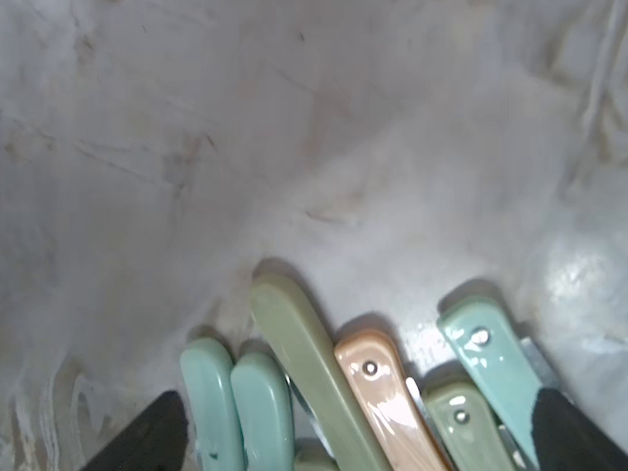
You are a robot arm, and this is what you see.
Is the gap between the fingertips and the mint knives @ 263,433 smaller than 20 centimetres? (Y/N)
Y
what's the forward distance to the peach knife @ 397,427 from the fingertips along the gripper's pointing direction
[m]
Approx. 0.033 metres
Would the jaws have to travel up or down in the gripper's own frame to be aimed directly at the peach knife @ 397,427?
Down
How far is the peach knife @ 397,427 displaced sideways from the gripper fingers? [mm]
Right 13 millimetres
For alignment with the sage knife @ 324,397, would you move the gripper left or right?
Left
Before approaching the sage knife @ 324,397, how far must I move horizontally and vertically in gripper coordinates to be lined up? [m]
Left 0.015 metres, down 0.048 metres
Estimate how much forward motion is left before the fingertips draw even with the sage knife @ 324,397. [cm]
Approx. 4.0 centimetres
